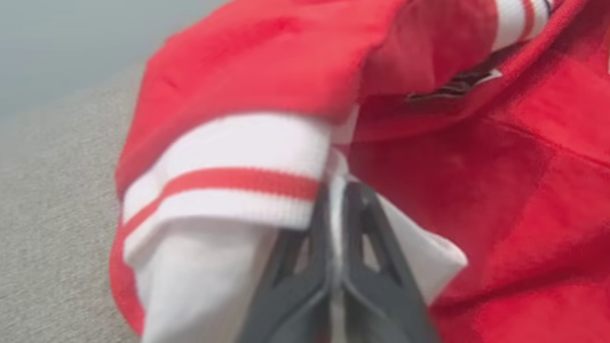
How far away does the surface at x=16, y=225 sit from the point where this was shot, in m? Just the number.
0.275
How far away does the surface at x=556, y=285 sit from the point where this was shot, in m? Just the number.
0.153
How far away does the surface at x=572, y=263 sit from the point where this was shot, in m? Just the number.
0.149
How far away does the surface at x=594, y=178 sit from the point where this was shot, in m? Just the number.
0.145
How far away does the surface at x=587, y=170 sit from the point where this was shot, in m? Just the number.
0.146
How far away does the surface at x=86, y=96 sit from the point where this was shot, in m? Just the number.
0.379
